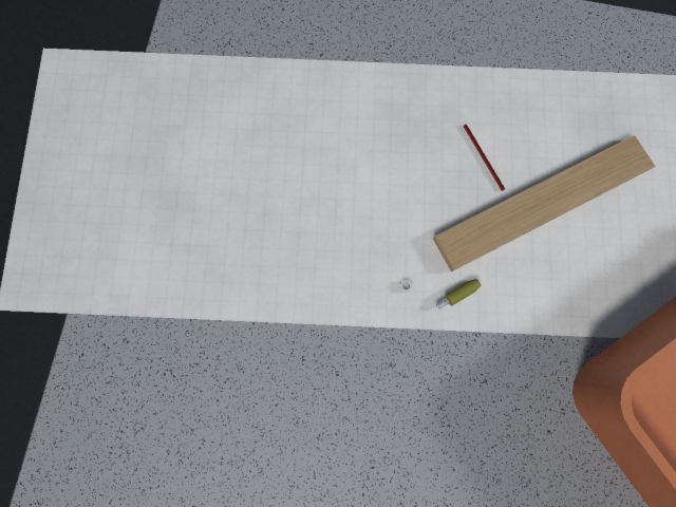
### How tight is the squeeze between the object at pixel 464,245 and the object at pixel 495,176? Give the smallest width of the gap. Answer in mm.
10

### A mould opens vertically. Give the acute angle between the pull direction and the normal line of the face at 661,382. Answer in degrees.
0

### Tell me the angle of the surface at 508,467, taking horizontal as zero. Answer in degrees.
0

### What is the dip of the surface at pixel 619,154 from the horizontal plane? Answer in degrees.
0

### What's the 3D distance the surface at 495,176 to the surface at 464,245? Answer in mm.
73

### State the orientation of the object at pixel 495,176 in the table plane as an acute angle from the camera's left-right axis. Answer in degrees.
63

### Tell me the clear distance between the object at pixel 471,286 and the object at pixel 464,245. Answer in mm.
13

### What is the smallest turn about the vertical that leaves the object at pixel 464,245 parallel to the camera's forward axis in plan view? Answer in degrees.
62

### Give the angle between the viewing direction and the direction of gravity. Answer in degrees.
11

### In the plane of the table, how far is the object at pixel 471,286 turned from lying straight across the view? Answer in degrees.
30

